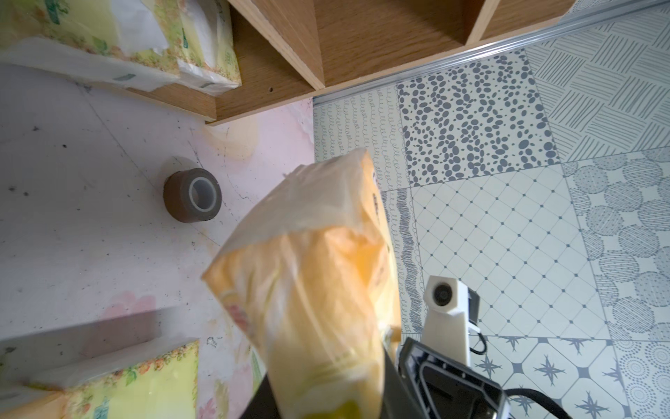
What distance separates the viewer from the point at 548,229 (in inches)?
21.06

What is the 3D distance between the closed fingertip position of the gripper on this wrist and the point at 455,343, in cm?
17.3

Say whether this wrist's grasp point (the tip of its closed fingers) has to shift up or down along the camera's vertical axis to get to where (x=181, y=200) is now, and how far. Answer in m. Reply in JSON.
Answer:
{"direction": "up", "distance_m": 0.054}

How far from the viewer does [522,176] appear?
0.573 metres

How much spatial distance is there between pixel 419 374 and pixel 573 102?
761 millimetres

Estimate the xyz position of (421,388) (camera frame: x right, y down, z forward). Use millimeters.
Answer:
(54, 102, 139)

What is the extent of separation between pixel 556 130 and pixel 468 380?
67.5 cm

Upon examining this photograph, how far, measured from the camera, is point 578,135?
0.550m

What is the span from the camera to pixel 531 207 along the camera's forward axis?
55.5cm

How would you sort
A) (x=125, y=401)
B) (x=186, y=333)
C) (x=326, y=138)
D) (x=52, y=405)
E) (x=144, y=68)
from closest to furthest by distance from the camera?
(x=52, y=405)
(x=125, y=401)
(x=144, y=68)
(x=186, y=333)
(x=326, y=138)

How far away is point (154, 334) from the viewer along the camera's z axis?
226 mm

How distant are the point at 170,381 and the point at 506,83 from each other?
0.867 m

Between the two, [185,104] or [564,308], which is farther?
[564,308]

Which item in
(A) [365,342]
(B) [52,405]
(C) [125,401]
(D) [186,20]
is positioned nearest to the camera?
(A) [365,342]

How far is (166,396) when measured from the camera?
0.598ft

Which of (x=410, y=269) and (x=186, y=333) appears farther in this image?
(x=410, y=269)

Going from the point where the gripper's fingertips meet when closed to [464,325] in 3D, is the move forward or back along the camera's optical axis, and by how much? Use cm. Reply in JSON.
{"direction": "forward", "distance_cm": 11.6}

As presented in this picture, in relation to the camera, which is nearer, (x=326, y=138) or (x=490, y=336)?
(x=490, y=336)

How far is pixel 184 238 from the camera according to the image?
26.8 centimetres

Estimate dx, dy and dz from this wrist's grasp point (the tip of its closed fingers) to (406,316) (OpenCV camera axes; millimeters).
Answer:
(195, 221, 512)

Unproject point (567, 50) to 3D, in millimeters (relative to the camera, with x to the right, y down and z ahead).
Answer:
(607, -368, 598)

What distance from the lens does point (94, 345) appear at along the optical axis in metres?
0.185

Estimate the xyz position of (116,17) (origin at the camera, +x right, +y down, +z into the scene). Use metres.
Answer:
(-0.144, -0.118, 0.158)

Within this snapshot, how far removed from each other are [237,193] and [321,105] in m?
0.573

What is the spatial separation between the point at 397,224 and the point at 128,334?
0.582 metres

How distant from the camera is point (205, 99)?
0.963 ft

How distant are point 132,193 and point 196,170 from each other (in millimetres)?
61
